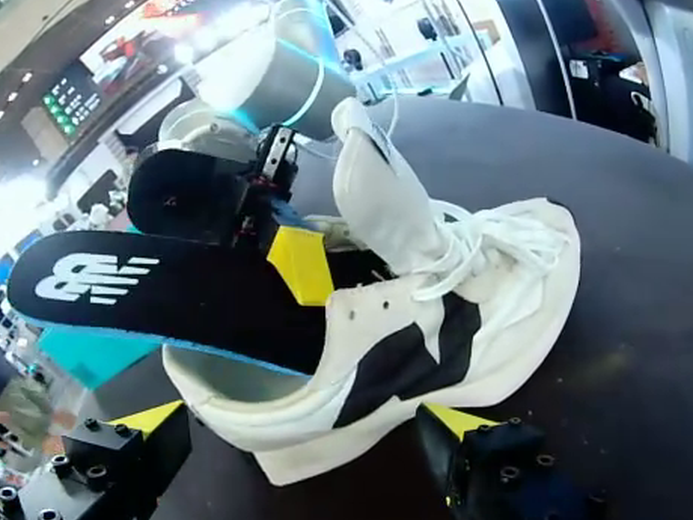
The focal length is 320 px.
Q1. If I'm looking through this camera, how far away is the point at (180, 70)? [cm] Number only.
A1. 525.2

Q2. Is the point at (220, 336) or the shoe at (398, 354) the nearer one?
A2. point at (220, 336)

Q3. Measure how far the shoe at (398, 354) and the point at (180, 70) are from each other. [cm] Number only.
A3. 743.6

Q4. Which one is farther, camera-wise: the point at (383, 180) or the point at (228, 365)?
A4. point at (228, 365)

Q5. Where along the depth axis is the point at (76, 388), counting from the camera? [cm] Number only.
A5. 232.8

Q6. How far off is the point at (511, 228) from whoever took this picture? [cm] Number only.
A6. 17.1

